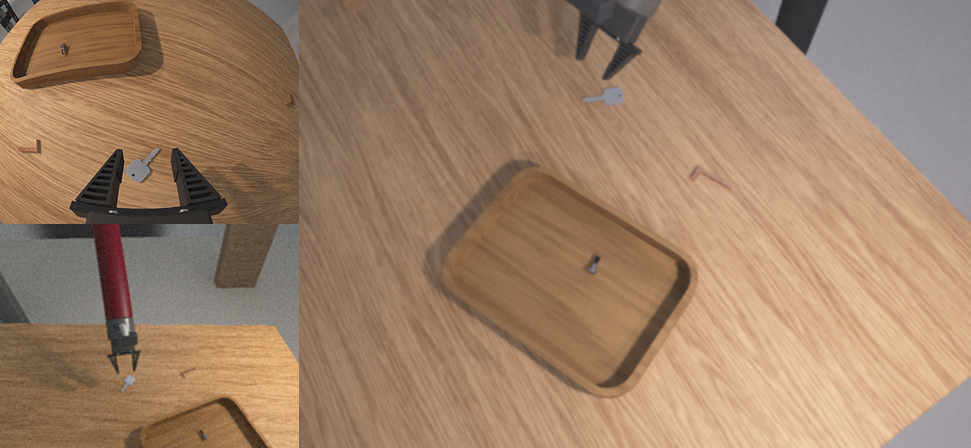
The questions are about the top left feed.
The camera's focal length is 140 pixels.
How far laterally do the gripper fingers have to travel to be aligned with the bolt? Answer: 15.3cm left.
Could you work out how far sideways the hand has to go to line up with the block? Answer: 39.1cm right.
Measure how far the bolt sits above or below the gripper's centerline in the wrist view. Answer: 9.5cm up.
What's the z-distance of the tray from the camera? Answer: About 21.2cm.
